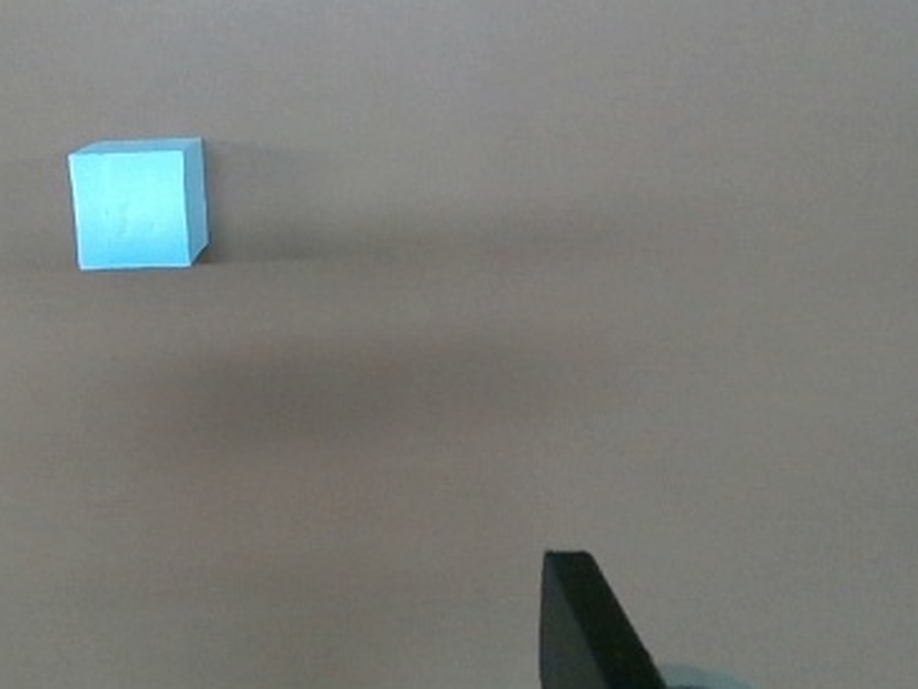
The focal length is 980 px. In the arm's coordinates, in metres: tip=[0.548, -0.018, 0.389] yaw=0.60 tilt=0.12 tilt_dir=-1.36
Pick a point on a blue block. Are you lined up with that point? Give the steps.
Blue block: at (137, 189)
Going straight down, the gripper lands at: (333, 173)
Gap right in the image ≈ -0.097 m
Gap up in the image ≈ 0.003 m
Image right, in the arm's axes = (cos(yaw), sin(yaw)) = (cos(0.60), sin(0.60)) = (0.825, 0.565)
Image up, in the arm's axes = (-sin(yaw), cos(yaw)) = (-0.565, 0.825)
Move = gap right × image right + gap up × image up = -0.097 × (0.825, 0.565) + 0.003 × (-0.565, 0.825) = (-0.082, -0.052) m
Goal = tip + move = (0.548, -0.018) + (-0.082, -0.052) = (0.466, -0.070) m
Length of the move = √((-0.082)² + (-0.052)²) = 0.097 m
Lined up (within 0.02 m)? 0.097 ≥ 0.02, so no
